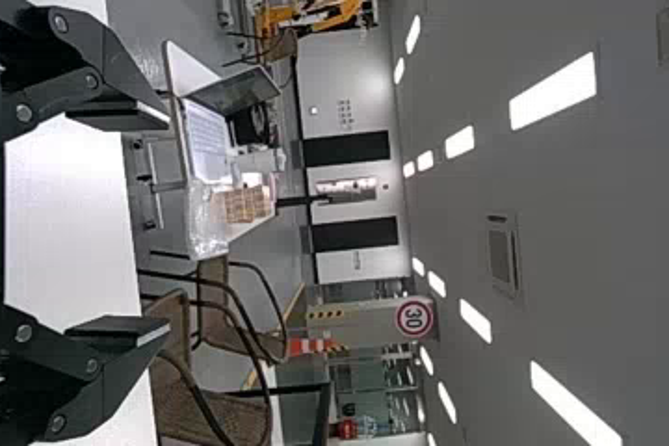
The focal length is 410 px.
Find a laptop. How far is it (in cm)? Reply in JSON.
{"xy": [248, 88], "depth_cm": 123.1}
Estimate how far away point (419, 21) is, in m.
6.926
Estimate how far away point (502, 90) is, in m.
3.900
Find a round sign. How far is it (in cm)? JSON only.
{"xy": [413, 313], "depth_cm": 488.8}
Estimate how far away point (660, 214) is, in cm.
206.9
